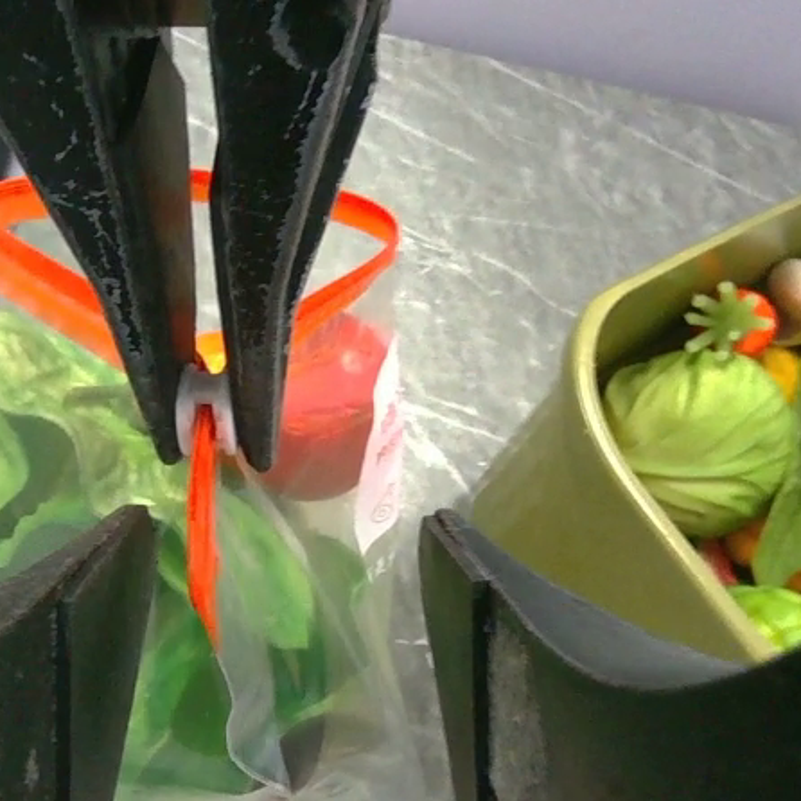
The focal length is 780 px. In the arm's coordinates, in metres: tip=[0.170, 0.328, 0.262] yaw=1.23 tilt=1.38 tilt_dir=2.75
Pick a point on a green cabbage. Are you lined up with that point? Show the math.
Green cabbage: at (701, 417)
Where the gripper would land if it went straight down: (173, 722)
Gap right in the image: about 0.230 m
Gap up in the image: about 0.132 m
Image right, in the arm's axes = (cos(yaw), sin(yaw)) = (cos(1.23), sin(1.23)) = (0.334, 0.942)
Image up, in the arm's axes = (-sin(yaw), cos(yaw)) = (-0.942, 0.334)
Move = gap right * image right + gap up * image up = 0.230 * (0.334, 0.942) + 0.132 * (-0.942, 0.334) = (-0.048, 0.261) m
Target = tip + move = (0.170, 0.328) + (-0.048, 0.261) = (0.122, 0.589) m
Distance to move = sqrt((-0.048)^2 + 0.261^2) = 0.265 m
Lined up (within 0.02 m)? 0.265 >= 0.02, so no
